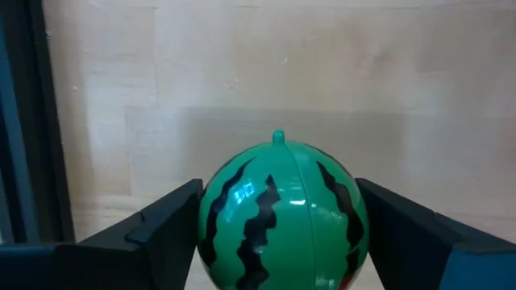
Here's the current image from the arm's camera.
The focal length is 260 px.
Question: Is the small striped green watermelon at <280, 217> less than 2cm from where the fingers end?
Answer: no

